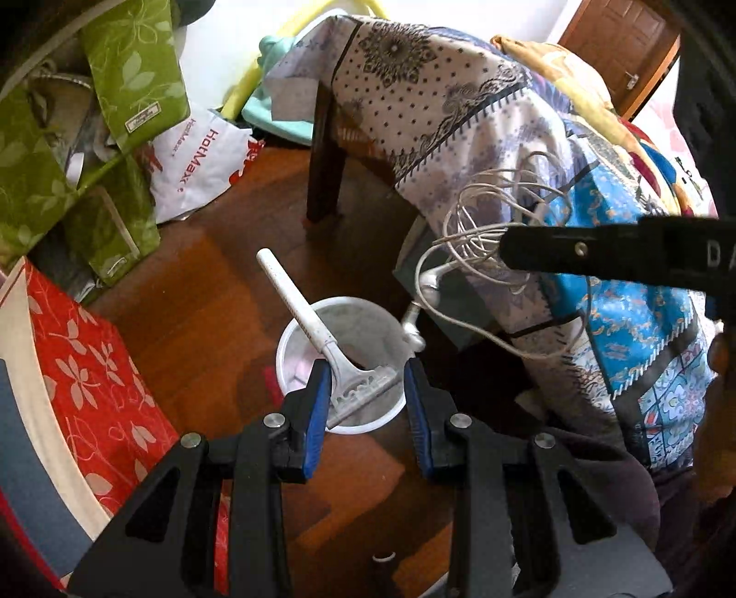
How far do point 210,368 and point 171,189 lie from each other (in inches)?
17.22

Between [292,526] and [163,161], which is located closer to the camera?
[292,526]

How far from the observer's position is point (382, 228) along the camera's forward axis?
72.3 cm

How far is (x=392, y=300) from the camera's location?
2.102ft

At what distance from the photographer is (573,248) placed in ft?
0.267

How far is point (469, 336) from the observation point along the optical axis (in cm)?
58.6

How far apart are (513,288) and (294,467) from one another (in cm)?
28.5

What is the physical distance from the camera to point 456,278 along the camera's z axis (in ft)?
1.734

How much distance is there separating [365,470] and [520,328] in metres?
0.394

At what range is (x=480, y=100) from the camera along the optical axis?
0.208 metres

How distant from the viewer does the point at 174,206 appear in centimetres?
55.4

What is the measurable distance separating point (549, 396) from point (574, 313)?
14.7 cm

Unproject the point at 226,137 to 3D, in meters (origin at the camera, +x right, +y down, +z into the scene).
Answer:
(-0.348, -0.390, 0.545)

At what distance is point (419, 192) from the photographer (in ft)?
0.920

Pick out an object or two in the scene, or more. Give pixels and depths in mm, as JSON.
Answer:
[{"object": "dark chair leg", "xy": [324, 175], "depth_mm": 524}, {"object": "reddish wooden floor", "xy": [221, 294], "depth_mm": 552}]

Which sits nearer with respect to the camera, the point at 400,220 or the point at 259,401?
the point at 259,401

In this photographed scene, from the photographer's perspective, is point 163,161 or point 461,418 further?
point 163,161

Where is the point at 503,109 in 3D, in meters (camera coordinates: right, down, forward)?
(0.129, -0.179, 0.203)
